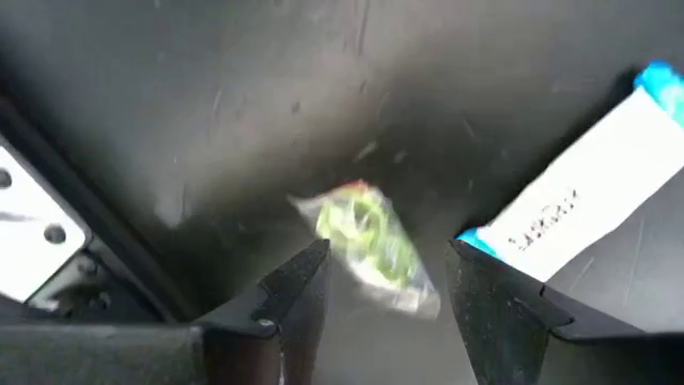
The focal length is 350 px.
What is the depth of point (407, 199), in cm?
14.7
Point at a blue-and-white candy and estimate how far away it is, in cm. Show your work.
Pixel: (578, 203)
Edges: (564, 152), (624, 219)
Apparent size = √((624 - 564)² + (219 - 152)²) = 90 px
Actual size ≈ 3.5 cm
Distance = focal length × actual size / apparent size = 350 × 3.5 / 90 = 13.6 cm
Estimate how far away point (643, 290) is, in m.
0.15
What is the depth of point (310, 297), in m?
0.08
